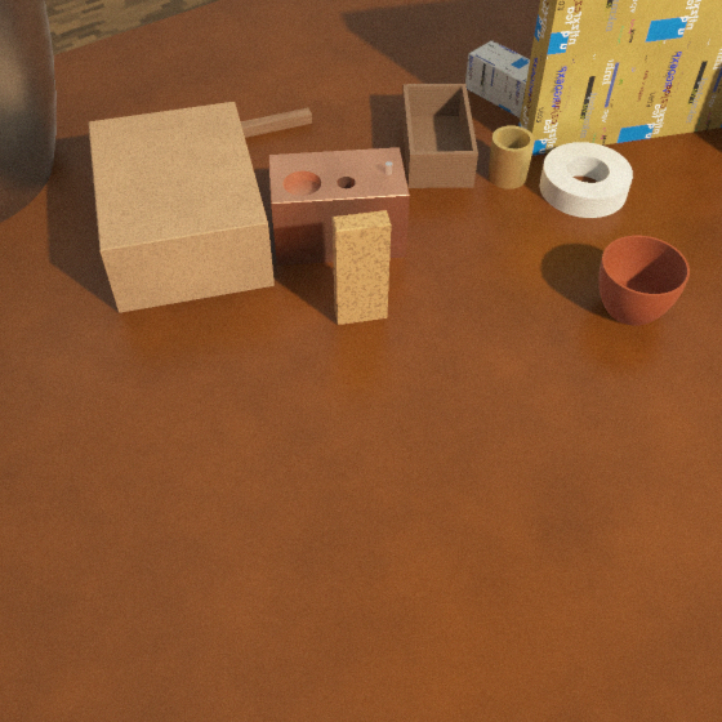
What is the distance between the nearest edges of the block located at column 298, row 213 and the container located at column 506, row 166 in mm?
80 millimeters.

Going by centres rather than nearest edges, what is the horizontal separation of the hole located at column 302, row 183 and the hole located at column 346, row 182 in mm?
30 millimeters.

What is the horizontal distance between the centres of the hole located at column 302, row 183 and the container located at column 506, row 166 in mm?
173 millimeters.

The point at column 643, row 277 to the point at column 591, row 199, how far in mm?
77 millimeters.

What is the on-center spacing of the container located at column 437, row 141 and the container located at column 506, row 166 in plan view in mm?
62 millimeters.

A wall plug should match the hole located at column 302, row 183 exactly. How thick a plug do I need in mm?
26 millimeters.

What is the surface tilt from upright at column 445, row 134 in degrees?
90 deg.

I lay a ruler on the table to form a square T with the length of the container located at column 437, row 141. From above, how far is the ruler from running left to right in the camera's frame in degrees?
2 deg.

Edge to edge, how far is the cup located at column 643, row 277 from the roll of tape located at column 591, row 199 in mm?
64 millimeters.

